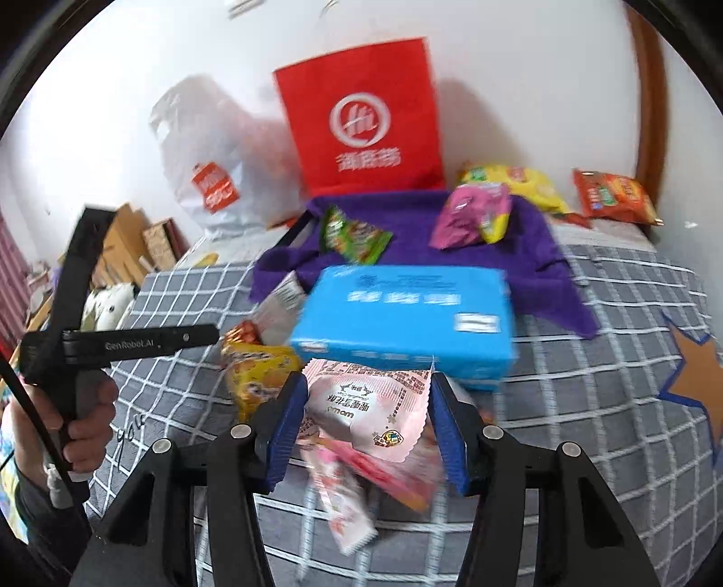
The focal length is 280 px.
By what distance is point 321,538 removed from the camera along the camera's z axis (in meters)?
0.132

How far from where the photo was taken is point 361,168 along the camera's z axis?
39.4cm

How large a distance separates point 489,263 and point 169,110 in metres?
0.509

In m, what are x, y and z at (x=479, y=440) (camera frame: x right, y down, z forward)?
(0.034, 0.040, 0.072)

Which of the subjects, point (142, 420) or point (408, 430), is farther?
point (142, 420)

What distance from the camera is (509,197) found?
302 millimetres

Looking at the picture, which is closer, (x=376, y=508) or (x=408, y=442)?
(x=408, y=442)

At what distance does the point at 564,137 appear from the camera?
360mm

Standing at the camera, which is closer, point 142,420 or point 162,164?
point 142,420

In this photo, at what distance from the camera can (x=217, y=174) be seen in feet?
1.261

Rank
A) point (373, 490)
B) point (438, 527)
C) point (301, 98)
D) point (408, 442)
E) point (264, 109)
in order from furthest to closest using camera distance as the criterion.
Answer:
point (264, 109) → point (301, 98) → point (373, 490) → point (438, 527) → point (408, 442)

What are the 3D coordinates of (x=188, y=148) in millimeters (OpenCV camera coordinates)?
(-296, -262, 334)

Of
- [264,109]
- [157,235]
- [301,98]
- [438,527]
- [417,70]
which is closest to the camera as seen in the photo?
[438,527]

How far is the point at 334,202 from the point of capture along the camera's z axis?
427 mm

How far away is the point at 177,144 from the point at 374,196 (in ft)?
1.152

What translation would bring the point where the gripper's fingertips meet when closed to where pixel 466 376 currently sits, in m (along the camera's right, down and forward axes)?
(0.067, 0.011, 0.049)

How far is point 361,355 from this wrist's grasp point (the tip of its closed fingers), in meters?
0.057

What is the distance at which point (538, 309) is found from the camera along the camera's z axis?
0.739ft

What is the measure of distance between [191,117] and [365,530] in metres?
0.530

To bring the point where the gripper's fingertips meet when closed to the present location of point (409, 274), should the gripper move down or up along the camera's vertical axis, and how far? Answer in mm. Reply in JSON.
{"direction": "up", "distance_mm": 62}

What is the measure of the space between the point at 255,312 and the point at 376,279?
0.125 m

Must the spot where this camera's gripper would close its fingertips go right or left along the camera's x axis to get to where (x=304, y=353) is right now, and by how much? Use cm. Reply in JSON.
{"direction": "left", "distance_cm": 4.7}

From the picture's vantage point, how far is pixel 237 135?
343 millimetres

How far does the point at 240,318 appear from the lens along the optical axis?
0.998 feet

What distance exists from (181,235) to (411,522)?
37.49 inches

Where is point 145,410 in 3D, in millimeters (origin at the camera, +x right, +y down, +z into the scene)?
(-246, 115, 220)

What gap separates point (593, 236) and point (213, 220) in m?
0.657
